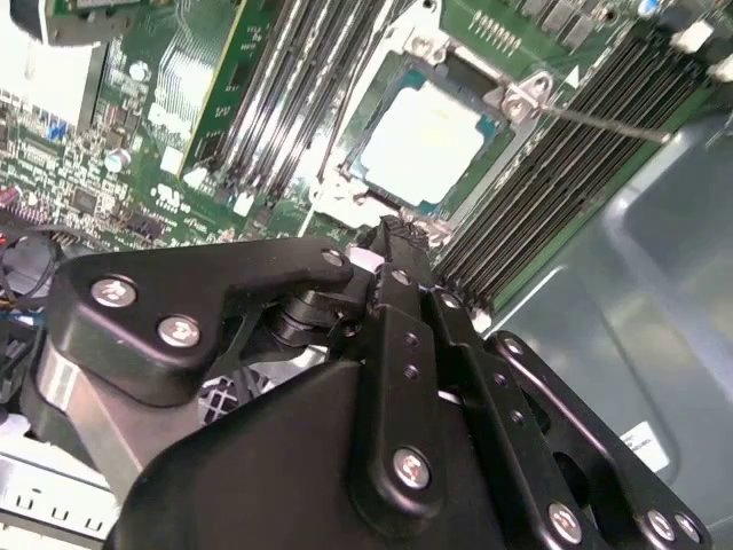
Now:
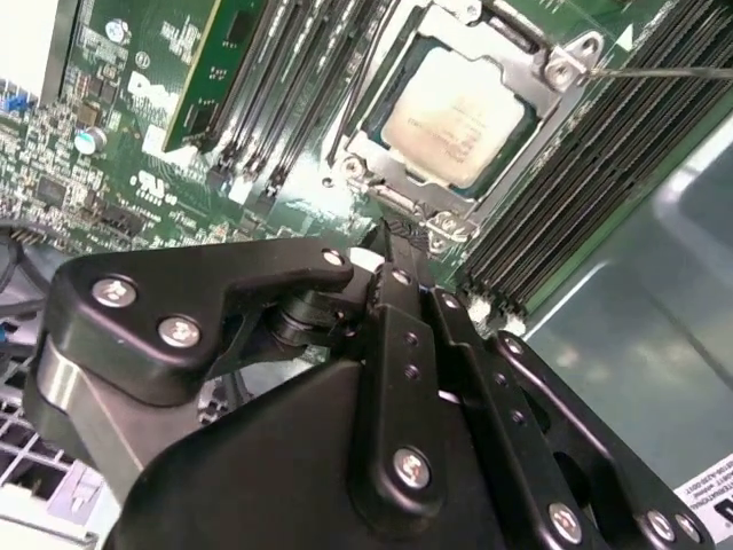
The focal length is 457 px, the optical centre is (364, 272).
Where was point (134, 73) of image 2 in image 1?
[153, 105]
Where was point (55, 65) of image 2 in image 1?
[88, 99]
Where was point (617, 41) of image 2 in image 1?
[566, 80]
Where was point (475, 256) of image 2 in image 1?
[448, 259]
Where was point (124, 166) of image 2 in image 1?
[145, 180]
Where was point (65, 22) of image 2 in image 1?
[97, 65]
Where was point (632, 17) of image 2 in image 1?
[578, 59]
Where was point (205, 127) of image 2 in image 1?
[213, 152]
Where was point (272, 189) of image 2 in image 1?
[270, 203]
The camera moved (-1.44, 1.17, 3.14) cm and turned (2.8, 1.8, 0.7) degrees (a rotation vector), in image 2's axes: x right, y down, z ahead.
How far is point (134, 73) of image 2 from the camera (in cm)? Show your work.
In image 1: (153, 105)
Lens distortion: small
Corrected for the turn = (153, 105) rotated by (-2.8, -1.8, -0.7) degrees = (137, 130)
Parallax in y = 130 - 73 = 57 px
Pixels from centre = 130 - 272 = -142 px
Depth = (focal length × move down - pixels from centre × move ahead) / parallax = (457 × 1.17 - (-142) × 3.14) / 57 = (534.69 - (-445.88)) / 57 = 980.57 / 57 = 17.2 cm
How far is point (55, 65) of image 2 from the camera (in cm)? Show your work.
In image 1: (88, 99)
Lens distortion: small
Corrected for the turn = (88, 99) rotated by (-2.8, -1.8, -0.7) degrees = (71, 124)
Parallax in y = 124 - 65 = 59 px
Pixels from centre = 124 - 272 = -148 px
Depth = (focal length × move down - pixels from centre × move ahead) / parallax = (457 × 1.17 - (-148) × 3.14) / 59 = (534.69 - (-464.72)) / 59 = 999.41 / 59 = 16.9 cm
